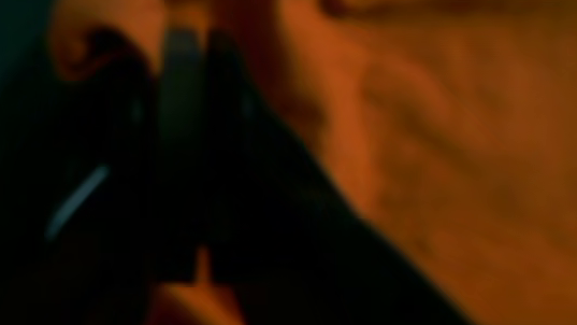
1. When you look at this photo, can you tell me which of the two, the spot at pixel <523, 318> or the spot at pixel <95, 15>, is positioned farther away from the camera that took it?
the spot at pixel <523, 318>
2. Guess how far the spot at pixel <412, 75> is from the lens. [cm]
14.7 centimeters
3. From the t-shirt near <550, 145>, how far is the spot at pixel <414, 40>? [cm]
5.3 centimeters
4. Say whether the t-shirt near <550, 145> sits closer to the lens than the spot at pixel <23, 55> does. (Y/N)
N
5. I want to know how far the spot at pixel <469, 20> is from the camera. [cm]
15.3 centimeters
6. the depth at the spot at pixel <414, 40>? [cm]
14.6 centimeters
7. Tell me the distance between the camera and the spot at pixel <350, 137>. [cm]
13.7 centimeters
